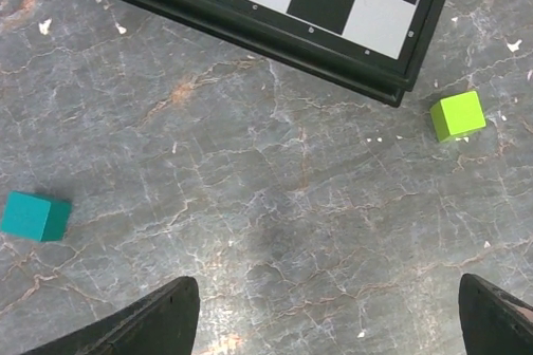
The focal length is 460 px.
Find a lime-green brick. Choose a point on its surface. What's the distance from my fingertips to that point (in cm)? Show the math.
Where the fingertips would meet: pixel (326, 286), depth ≈ 14.9 cm
Lime-green brick: pixel (458, 116), depth ≈ 29.1 cm
Forward = object depth - fingertip depth = 29.1 - 14.9 = 14.2 cm
Right of the fingertips ≈ 8.2 cm
Down from the fingertips ≈ -9.1 cm
Distance = sqrt(forward^2 + right^2 + down^2) = sqrt(14.2^2 + 8.2^2 + (-9.1)^2) = 18.8 cm
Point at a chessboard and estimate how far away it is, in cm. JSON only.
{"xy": [339, 24], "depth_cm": 27.1}
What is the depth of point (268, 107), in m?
0.305
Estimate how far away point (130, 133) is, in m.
0.297
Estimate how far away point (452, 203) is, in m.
0.315
